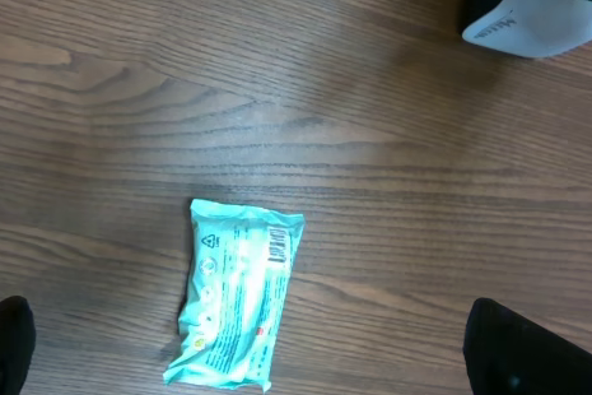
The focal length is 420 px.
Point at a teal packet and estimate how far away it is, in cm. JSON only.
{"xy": [246, 236], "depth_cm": 28.7}
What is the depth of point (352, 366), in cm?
33.0
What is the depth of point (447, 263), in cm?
34.3
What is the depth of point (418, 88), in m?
0.33
